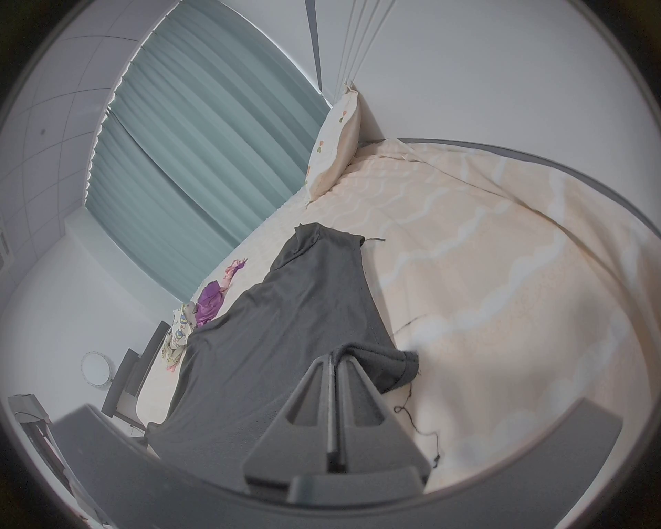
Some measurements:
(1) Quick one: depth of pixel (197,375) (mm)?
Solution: 299 mm
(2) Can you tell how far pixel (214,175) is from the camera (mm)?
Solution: 1370 mm
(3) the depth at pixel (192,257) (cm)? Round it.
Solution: 183 cm
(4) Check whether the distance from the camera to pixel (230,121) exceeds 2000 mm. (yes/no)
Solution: no
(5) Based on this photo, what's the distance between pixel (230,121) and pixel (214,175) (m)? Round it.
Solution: 0.51 m
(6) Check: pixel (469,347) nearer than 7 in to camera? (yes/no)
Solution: yes
